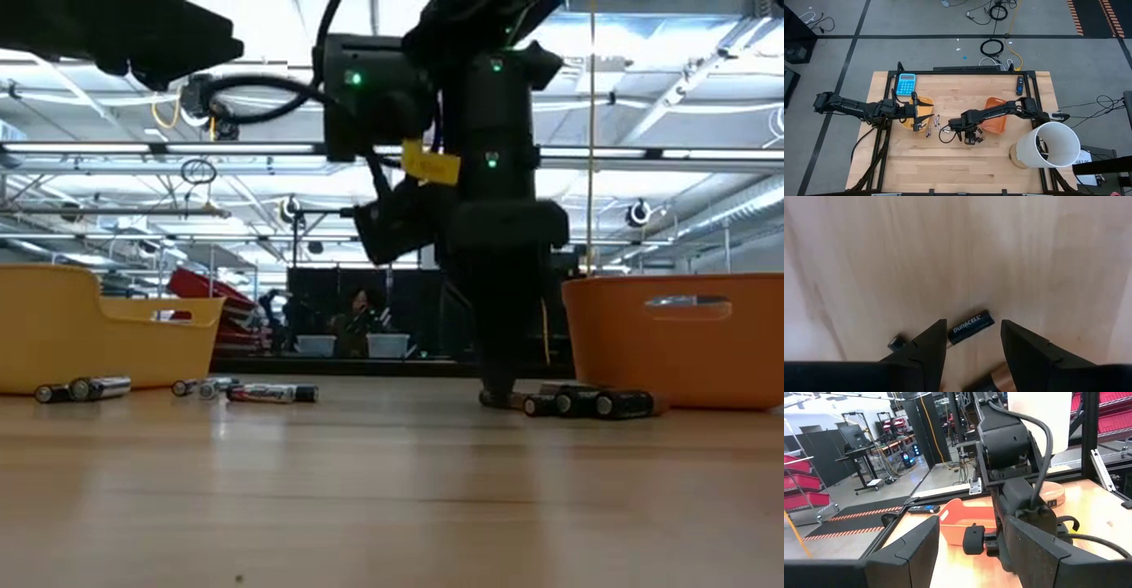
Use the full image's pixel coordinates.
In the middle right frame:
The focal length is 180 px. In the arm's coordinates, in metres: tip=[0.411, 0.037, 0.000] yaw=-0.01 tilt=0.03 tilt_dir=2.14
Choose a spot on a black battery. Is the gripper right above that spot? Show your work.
Black battery: pixel (970, 326)
Spot straight below the gripper: (976, 324)
Error right in the picture ~ -0.003 m
Error up in the picture ~ -0.002 m
Picture right, in the arm's axes = (cos(yaw), sin(yaw)) = (cos(-0.01), sin(-0.01)) = (1.000, -0.010)
Picture up, in the arm's axes = (-sin(yaw), cos(yaw)) = (0.010, 1.000)
Move = error right * picture right + error up * picture up = -0.003 * (1.000, -0.010) + (-0.002) * (0.010, 1.000) = (-0.003, -0.002) m
Target = tip + move = (0.411, 0.037) + (-0.003, -0.002) = (0.408, 0.035) m
Length of the move = sqrt((-0.003)**2 + (-0.002)**2) = 0.004 m
Lined up (within 0.02 m)? 0.004 < 0.02, so yes
